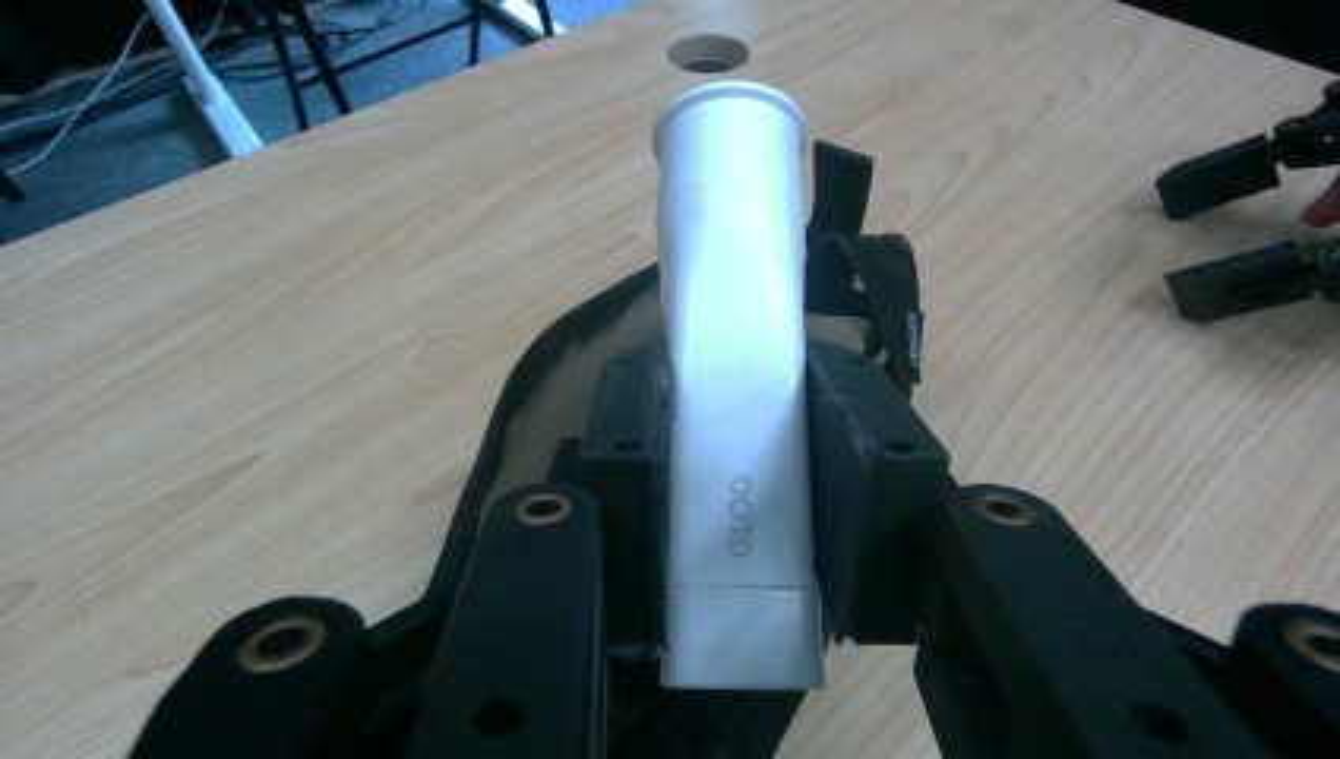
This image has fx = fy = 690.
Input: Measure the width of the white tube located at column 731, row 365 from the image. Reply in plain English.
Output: Probably around 19 mm.
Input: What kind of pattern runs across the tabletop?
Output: A light wood grain
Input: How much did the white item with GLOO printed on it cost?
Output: Can't tell from the photo
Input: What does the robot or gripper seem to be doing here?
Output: It seems to be holding a white tube-shaped object between its jaws above a table.
